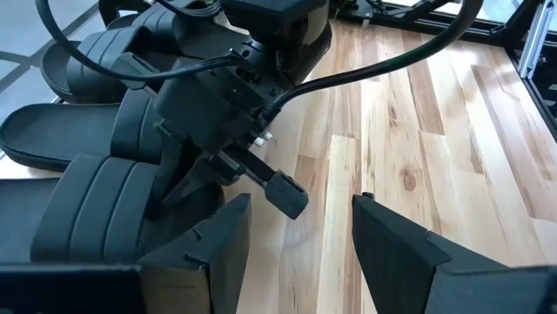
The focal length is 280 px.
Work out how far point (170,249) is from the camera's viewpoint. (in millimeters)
Roughly 64 mm
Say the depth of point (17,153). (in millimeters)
Roughly 265 mm
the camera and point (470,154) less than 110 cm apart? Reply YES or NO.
YES
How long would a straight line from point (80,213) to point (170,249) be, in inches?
Roughly 8 in
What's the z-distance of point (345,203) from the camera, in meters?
Roughly 0.36 m
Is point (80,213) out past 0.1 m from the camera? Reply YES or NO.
YES
